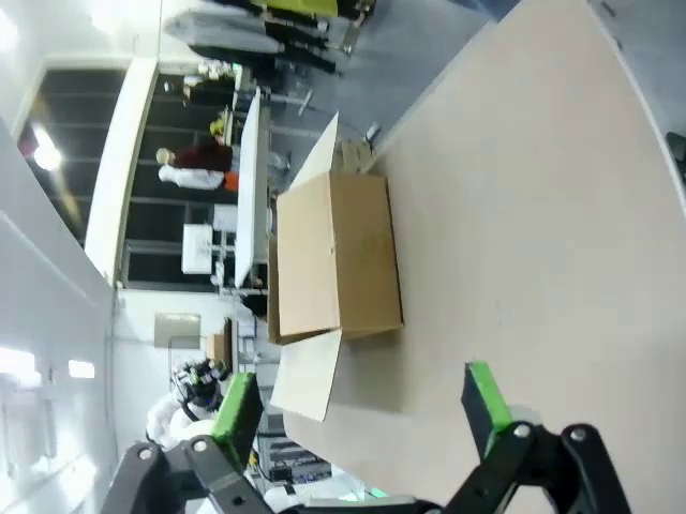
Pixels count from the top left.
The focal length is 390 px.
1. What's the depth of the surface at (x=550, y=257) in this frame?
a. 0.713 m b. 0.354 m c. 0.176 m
b
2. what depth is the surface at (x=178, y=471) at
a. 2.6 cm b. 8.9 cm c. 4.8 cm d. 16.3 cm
b
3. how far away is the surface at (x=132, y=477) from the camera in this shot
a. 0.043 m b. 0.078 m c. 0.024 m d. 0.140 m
b
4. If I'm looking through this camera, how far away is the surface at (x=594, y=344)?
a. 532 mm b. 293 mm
b
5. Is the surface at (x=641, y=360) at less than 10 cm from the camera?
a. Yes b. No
b
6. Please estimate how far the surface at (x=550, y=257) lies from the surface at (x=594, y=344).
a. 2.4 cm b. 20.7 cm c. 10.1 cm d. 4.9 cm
c
